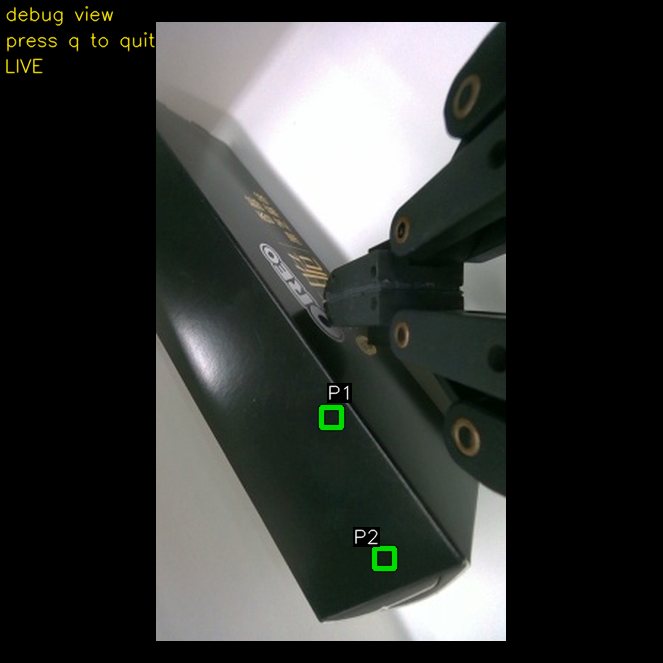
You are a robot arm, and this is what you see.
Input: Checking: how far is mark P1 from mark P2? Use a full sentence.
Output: The real-world distance between mark P1 and mark P2 is approximately 1.3 in.
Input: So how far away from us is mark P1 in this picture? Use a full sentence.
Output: Judging by eye, mark P1 is 2.9 in from the camera.
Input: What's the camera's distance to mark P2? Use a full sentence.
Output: The camera's distance to mark P2 comes out to 2.7 in.
